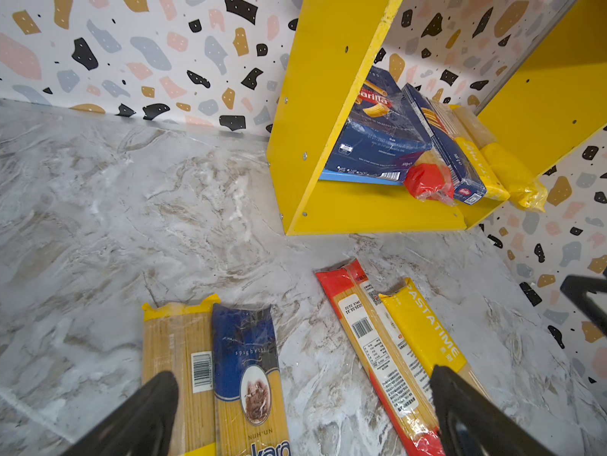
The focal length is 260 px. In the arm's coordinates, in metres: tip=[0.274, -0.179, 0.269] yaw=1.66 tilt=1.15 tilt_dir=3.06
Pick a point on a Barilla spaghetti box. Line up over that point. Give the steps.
Barilla spaghetti box: pixel (380, 144)
Where the gripper would land: (229, 430)
Gap right in the image ≈ 0.120 m
Gap up in the image ≈ 0.267 m
Image right, in the arm's axes = (cos(yaw), sin(yaw)) = (cos(1.66), sin(1.66)) = (-0.089, 0.996)
Image up, in the arm's axes = (-sin(yaw), cos(yaw)) = (-0.996, -0.089)
Move = gap right * image right + gap up * image up = 0.120 * (-0.089, 0.996) + 0.267 * (-0.996, -0.089) = (-0.277, 0.096) m
New position = tip + move = (0.274, -0.179) + (-0.277, 0.096) = (-0.003, -0.083) m
Length of the move = sqrt((-0.277)^2 + 0.096^2) = 0.293 m
Lined up before the move (within 0.02 m)? 0.293 >= 0.02, so no
